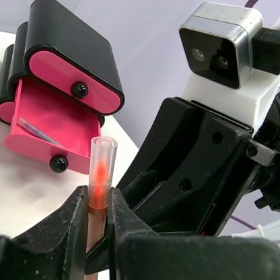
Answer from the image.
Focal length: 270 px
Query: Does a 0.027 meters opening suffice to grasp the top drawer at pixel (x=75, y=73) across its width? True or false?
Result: false
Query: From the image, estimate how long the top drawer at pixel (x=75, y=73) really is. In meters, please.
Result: 0.179 meters or so.
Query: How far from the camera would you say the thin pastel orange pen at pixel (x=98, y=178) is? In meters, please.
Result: Its depth is about 0.137 meters.
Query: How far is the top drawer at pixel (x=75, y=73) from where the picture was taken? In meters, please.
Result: Close to 0.434 meters.
